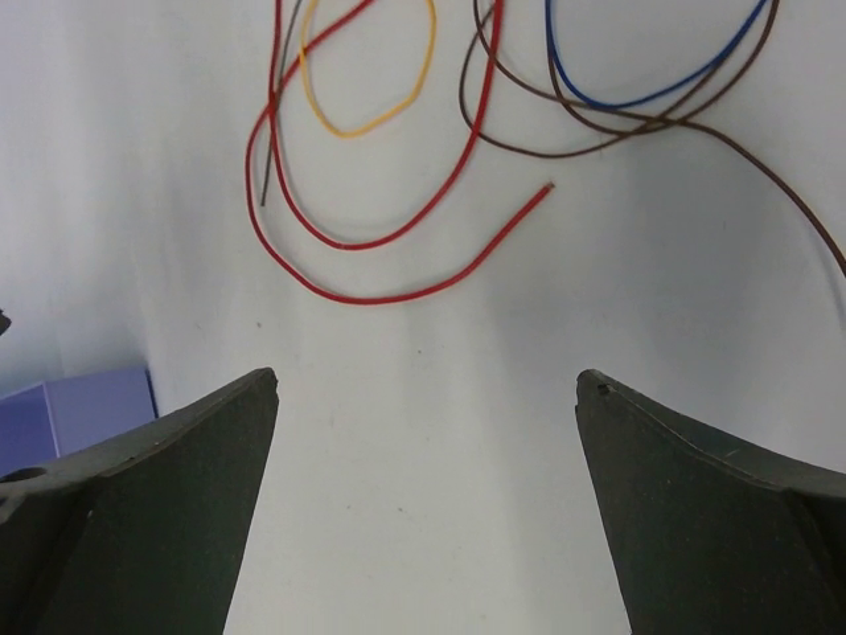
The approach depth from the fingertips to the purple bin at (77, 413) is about 10 centimetres.
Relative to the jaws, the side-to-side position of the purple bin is 25 centimetres to the left.
